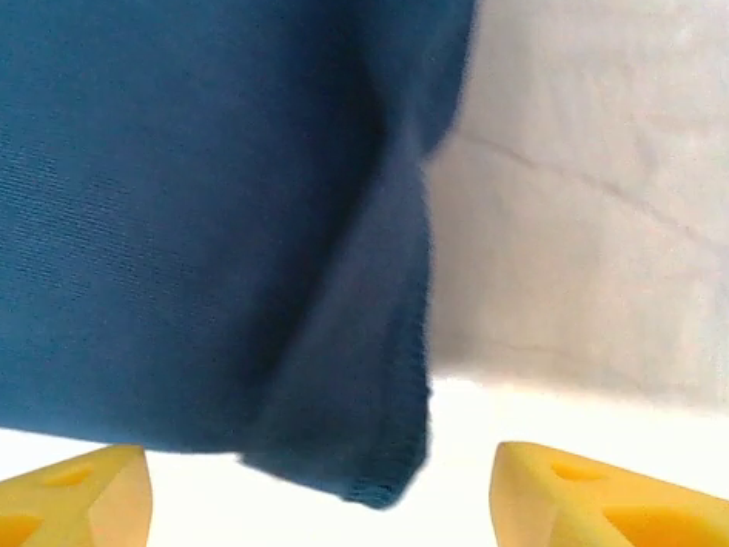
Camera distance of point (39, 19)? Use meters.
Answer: approximately 0.092 m
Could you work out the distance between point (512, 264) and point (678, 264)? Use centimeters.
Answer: approximately 2.7 cm
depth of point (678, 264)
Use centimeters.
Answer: approximately 10.7 cm
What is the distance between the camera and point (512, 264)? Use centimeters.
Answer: approximately 11.1 cm
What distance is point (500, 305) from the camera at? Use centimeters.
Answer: approximately 11.3 cm
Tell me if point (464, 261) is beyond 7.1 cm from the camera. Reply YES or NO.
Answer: YES
